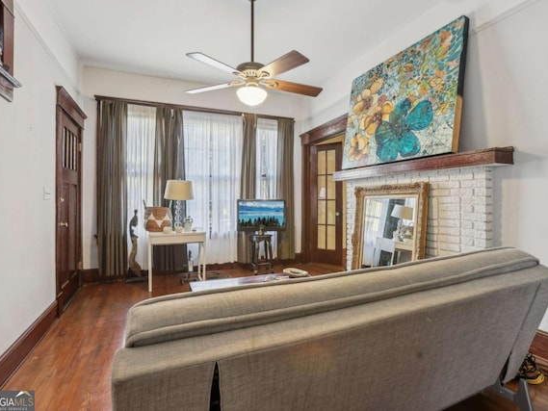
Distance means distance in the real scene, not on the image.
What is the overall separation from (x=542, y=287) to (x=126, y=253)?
452cm

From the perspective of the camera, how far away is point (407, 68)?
3.06 m

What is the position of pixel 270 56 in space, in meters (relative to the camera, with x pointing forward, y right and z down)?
(3.92, -0.05, -1.96)

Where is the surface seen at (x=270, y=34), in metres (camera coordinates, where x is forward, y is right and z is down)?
(3.38, -0.04, -1.95)

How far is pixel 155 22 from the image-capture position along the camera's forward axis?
319cm

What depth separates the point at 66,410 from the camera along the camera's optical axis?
168 centimetres

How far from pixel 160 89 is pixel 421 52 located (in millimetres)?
3595

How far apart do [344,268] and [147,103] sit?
402 cm

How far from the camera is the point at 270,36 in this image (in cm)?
342

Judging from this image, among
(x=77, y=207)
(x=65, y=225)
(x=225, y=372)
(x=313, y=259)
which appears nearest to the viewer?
(x=225, y=372)

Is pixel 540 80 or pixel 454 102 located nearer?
pixel 540 80

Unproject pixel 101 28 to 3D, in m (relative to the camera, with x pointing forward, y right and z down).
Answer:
(3.32, -1.89, -1.95)

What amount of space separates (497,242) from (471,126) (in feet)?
3.36

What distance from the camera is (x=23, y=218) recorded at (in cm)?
231

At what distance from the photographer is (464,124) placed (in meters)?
2.65

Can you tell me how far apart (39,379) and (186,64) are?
149 inches

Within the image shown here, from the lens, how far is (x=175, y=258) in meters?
4.65

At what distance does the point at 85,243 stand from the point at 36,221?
74.3 inches

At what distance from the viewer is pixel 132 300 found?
353 cm

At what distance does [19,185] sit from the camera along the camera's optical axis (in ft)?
7.33

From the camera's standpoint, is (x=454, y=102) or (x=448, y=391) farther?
(x=454, y=102)

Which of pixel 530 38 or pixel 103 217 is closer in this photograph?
pixel 530 38

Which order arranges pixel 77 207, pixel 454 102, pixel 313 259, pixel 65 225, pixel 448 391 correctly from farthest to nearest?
pixel 313 259 → pixel 77 207 → pixel 65 225 → pixel 454 102 → pixel 448 391
